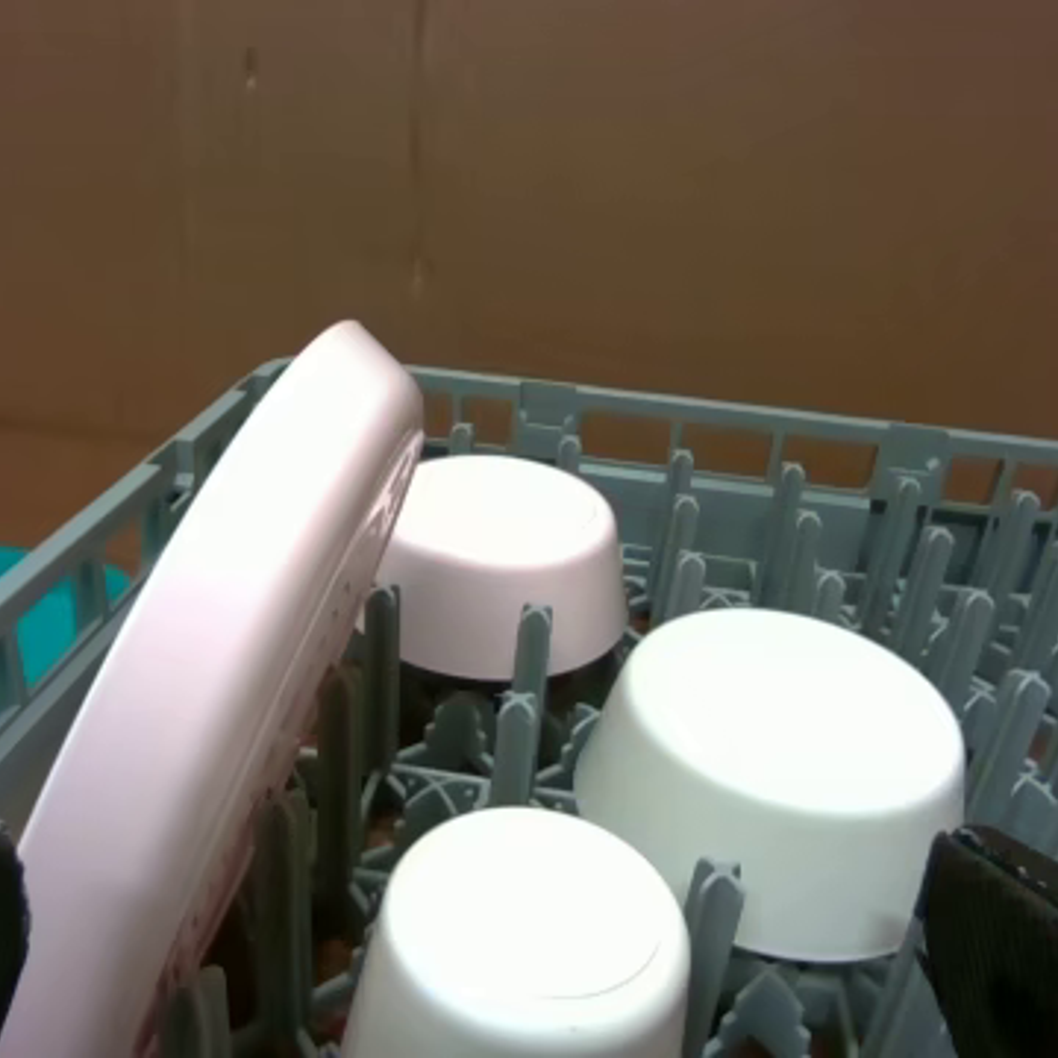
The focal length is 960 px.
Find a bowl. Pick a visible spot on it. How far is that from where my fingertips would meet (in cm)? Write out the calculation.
Where the fingertips would meet: at (471, 874), depth ≈ 9.5 cm
Bowl: at (530, 950), depth ≈ 16.2 cm
Forward = object depth − fingertip depth = 16.2 − 9.5 = 6.7 cm
Right of the fingertips ≈ 1.0 cm
Down from the fingertips ≈ 3.8 cm
Distance = √(forward² + right² + down²) = √(6.7² + 1.0² + 3.8²) = 7.8 cm
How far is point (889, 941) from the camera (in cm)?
24.5
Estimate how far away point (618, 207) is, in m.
0.54
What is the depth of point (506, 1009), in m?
0.15
